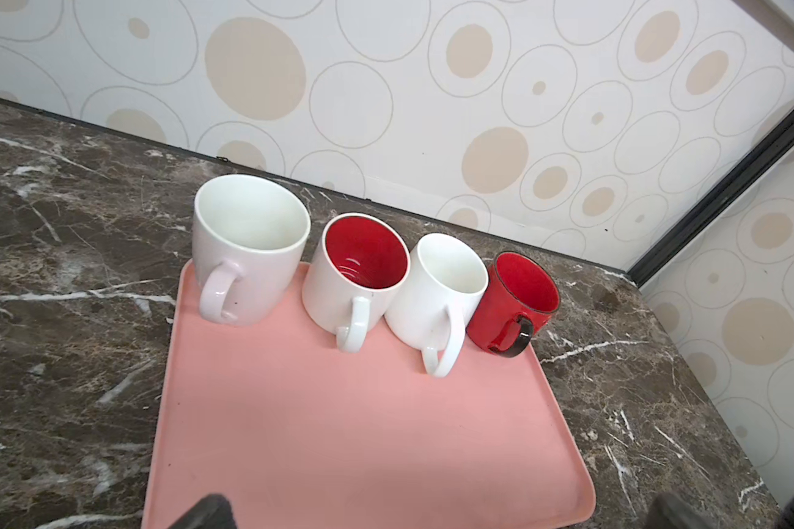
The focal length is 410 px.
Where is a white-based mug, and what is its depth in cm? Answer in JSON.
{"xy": [334, 293], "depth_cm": 35.4}
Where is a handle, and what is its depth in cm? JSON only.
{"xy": [350, 334], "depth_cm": 34.3}
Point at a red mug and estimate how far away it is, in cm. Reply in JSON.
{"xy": [517, 308], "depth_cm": 42.8}
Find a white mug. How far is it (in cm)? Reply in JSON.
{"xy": [252, 224], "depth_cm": 34.6}
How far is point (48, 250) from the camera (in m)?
0.329
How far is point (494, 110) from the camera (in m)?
0.563
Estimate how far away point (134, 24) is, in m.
0.411
